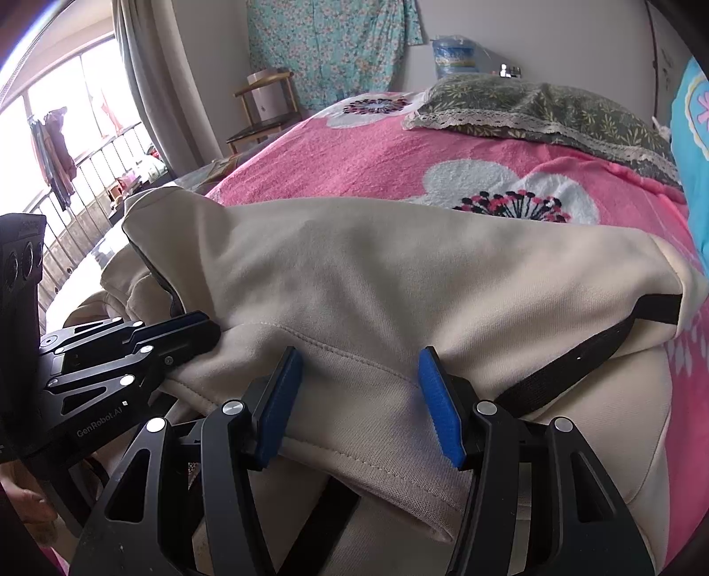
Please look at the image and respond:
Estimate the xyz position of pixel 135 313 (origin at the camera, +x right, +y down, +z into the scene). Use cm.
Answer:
(-17.6, 1.8, 16.1)

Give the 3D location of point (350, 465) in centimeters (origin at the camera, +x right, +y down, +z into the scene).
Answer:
(-0.4, 6.8, 9.2)

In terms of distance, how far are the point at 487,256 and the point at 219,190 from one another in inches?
13.07

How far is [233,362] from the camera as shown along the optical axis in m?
0.12

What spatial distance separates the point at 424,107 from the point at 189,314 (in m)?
0.38

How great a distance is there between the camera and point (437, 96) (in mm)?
311

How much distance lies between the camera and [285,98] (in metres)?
1.70

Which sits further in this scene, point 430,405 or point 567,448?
point 430,405

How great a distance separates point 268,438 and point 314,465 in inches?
1.38

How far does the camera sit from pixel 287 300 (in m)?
0.14

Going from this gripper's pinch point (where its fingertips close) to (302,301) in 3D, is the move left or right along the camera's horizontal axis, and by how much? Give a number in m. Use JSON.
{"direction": "left", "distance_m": 0.031}

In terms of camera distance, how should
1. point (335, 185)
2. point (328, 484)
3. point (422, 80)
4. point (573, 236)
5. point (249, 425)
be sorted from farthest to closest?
point (422, 80) → point (335, 185) → point (573, 236) → point (328, 484) → point (249, 425)

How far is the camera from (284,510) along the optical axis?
0.282 feet

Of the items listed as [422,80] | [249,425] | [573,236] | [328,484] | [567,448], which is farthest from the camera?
[422,80]

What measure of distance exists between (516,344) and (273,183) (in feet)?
0.95

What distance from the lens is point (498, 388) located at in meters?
0.10

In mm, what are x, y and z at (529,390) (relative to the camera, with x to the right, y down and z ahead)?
(71, 42, 94)

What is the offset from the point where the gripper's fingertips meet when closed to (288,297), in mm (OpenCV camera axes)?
(-39, -33, 14)

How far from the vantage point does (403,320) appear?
13.1cm

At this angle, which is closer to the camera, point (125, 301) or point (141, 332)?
point (141, 332)

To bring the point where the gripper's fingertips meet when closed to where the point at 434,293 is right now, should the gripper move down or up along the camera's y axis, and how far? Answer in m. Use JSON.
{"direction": "up", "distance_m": 0.035}

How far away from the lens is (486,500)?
0.04 metres

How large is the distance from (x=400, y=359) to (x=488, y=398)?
0.04 metres

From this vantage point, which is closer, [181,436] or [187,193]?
[181,436]

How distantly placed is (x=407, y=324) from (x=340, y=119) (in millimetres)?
428

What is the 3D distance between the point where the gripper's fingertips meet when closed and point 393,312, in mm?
30

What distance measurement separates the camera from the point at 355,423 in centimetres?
10.5
